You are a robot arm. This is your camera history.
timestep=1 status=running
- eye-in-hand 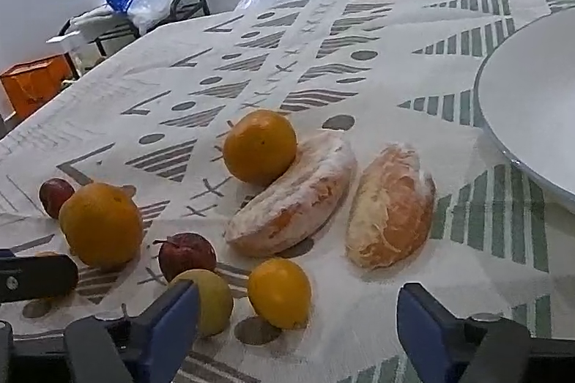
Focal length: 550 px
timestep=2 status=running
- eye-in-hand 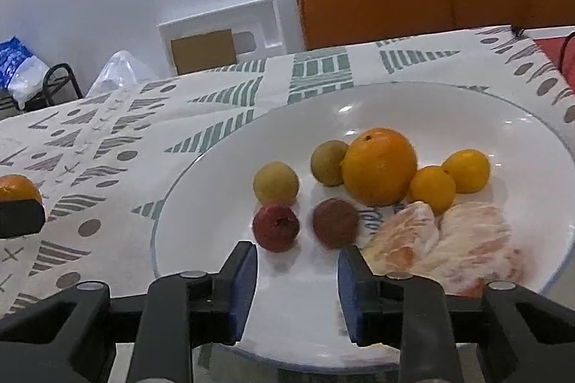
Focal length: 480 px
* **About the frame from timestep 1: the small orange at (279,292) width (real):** 24 millimeters
